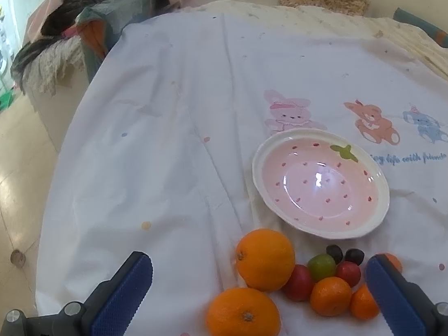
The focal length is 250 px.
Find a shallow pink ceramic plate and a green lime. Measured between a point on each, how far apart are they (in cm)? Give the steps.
Shallow pink ceramic plate: pixel (321, 183), depth: about 35.8 cm
Green lime: pixel (321, 266), depth: about 25.0 cm
Offset across the image: about 9.1 cm
Depth offset = 35.8 - 25.0 = 10.8 cm
Total distance = sqrt(offset across the image^2 + depth offset^2) = sqrt(9.1^2 + 10.8^2) = 14.1 cm
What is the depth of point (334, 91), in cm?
51.7
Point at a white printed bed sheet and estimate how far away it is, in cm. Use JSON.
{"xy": [171, 120], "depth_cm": 38.1}
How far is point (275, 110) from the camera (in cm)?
44.7
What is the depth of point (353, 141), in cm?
41.5
